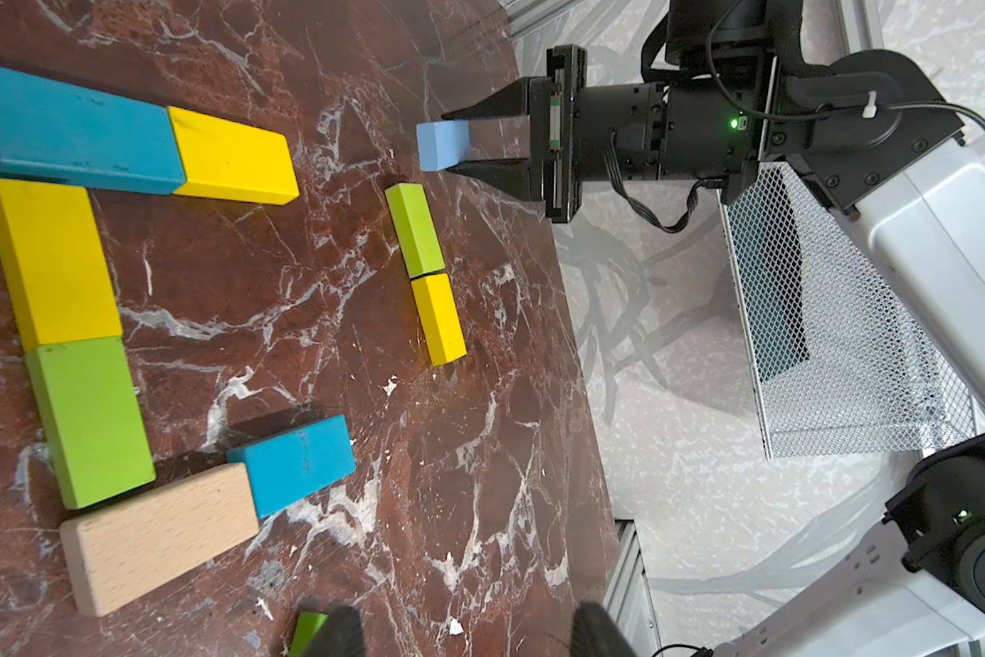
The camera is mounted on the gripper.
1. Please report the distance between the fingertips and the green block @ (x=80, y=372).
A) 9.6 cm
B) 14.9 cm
B)
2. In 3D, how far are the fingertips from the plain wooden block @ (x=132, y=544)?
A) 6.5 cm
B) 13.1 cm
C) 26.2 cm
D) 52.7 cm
B)
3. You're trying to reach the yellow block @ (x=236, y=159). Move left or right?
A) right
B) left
B)
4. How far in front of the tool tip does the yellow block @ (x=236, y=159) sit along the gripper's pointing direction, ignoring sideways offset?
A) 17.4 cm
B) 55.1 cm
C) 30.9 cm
A)
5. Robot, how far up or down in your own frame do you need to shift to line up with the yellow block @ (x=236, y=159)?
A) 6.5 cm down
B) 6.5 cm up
B)
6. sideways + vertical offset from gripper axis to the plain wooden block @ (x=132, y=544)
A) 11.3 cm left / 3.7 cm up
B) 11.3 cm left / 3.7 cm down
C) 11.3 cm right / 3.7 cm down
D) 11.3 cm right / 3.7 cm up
B)
